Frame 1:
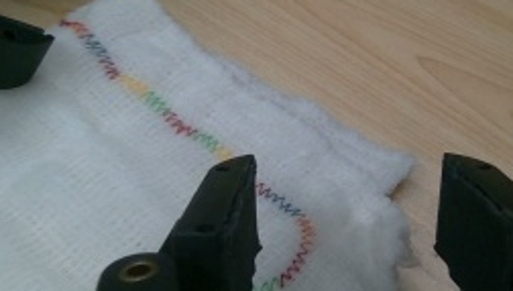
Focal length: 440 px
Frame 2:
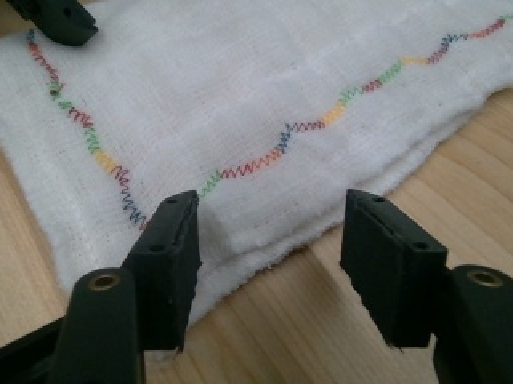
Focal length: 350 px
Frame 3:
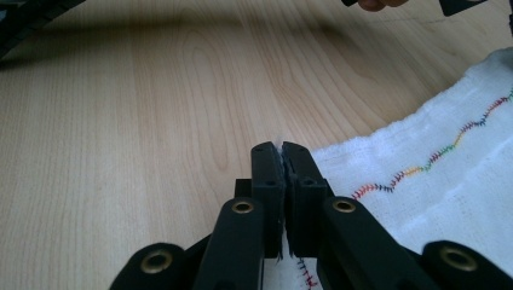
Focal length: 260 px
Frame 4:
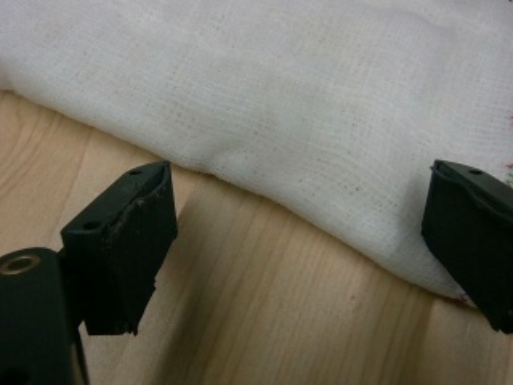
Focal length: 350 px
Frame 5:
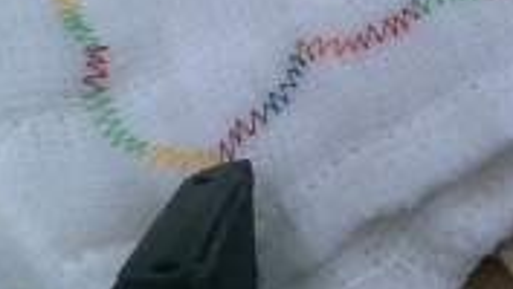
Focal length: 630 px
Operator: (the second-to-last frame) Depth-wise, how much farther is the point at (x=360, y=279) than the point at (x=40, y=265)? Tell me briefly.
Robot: The point at (x=360, y=279) sits deeper in the scene than the point at (x=40, y=265), by 3.5 centimeters.
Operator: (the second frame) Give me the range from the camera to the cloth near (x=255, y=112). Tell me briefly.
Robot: Along the camera's viewing axis, the cloth near (x=255, y=112) is 13.2 centimeters out.
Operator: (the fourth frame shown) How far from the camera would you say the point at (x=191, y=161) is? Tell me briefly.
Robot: The point at (x=191, y=161) is at a depth of 10.9 centimeters.
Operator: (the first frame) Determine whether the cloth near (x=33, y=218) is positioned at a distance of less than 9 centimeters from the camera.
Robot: No
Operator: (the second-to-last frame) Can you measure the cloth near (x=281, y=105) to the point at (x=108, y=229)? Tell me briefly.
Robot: The Euclidean distance from the cloth near (x=281, y=105) to the point at (x=108, y=229) measures 6.4 centimeters.
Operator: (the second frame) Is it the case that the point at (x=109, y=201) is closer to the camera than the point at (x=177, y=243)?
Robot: No
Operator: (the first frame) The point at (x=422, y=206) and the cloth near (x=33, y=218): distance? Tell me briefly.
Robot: Between the point at (x=422, y=206) and the cloth near (x=33, y=218), the distance is 11.3 centimeters.
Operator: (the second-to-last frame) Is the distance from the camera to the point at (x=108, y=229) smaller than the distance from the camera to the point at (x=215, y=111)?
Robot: Yes
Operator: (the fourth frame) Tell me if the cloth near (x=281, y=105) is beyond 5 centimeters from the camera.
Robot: Yes
